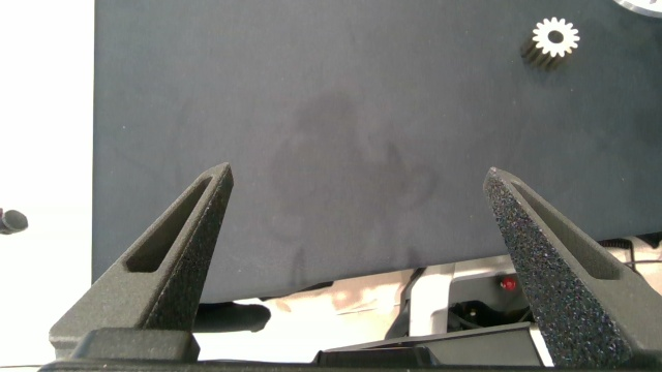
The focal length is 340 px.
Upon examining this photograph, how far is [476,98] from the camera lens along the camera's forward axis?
1.102ft

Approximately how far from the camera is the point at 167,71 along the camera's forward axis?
1.199ft

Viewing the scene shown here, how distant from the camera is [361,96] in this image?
34.5 centimetres

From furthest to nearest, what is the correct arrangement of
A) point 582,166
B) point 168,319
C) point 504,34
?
point 504,34 → point 582,166 → point 168,319

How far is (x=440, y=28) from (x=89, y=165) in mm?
400

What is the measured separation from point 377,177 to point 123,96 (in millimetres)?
287

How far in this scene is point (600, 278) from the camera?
0.08 metres

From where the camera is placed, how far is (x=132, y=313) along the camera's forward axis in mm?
66

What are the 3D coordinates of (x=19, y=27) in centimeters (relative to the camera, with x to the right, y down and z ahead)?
(-36.9, -18.7, 39.5)

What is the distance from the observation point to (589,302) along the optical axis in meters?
0.07

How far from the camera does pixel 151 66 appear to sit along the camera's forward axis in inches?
14.48

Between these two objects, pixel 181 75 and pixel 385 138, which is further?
pixel 181 75

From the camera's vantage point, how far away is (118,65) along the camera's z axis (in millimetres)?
371

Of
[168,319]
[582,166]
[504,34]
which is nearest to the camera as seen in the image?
[168,319]

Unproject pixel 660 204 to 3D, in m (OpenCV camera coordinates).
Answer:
(0.300, 0.017, 0.303)

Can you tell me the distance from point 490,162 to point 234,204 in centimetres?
25.3

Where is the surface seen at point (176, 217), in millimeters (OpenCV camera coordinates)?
(-44, 9, 95)

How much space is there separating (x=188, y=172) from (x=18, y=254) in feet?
0.64

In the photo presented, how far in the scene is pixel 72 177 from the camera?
1.156ft

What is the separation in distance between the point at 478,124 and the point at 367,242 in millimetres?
160

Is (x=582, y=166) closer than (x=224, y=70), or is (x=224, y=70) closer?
(x=582, y=166)

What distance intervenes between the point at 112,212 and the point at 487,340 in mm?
379
